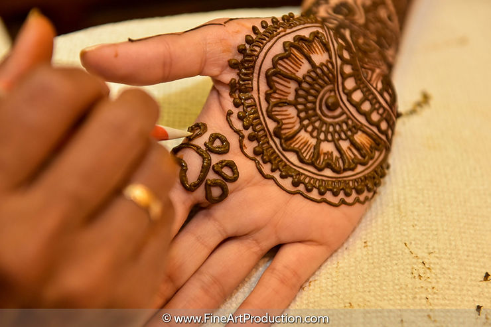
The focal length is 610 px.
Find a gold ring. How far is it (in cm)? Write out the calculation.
Pixel: (144, 199)
Edges: (128, 185), (161, 215)
Size in the image = √((161 - 128)² + (215 - 185)²) = 45 px
True size ≈ 1.6 cm
Depth = focal length · true size / size in the image = 610 · 1.6 / 45 = 21.7 cm
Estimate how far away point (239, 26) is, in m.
0.289
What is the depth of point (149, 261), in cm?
22.3
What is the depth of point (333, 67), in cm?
30.2
